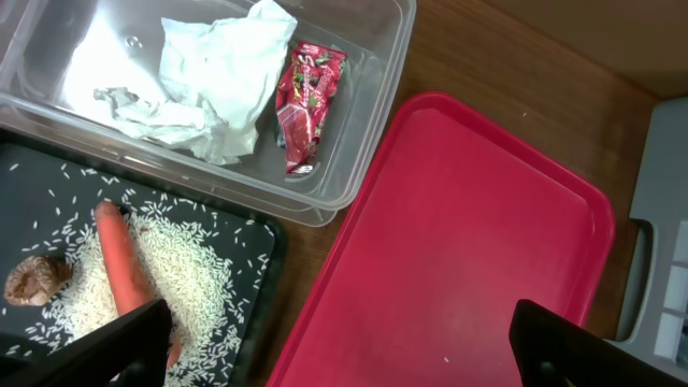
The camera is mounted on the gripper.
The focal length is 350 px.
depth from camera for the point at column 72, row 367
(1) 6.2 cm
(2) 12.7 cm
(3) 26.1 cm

(1) 6.2 cm

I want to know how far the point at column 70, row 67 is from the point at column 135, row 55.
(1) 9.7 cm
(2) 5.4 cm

(2) 5.4 cm

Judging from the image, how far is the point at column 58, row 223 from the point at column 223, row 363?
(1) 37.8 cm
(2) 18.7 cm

(2) 18.7 cm

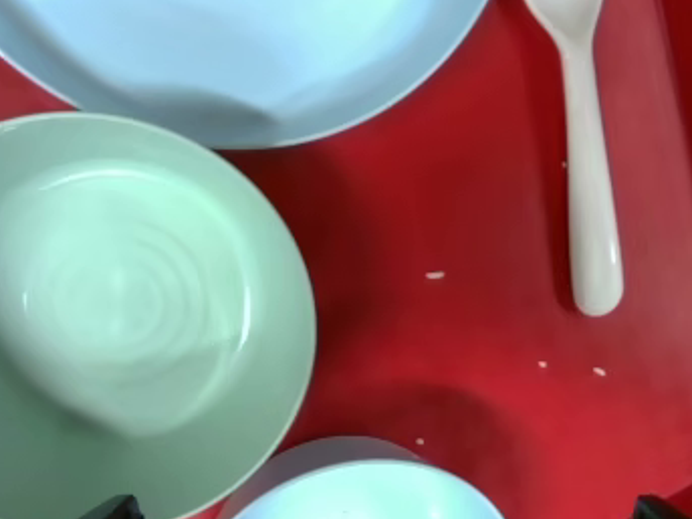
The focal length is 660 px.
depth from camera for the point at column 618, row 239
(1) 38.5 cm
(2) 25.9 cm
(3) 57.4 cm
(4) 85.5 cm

(2) 25.9 cm

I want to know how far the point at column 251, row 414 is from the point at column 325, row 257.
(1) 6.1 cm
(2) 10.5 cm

(1) 6.1 cm

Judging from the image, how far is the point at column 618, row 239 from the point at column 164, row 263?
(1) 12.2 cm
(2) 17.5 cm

(2) 17.5 cm

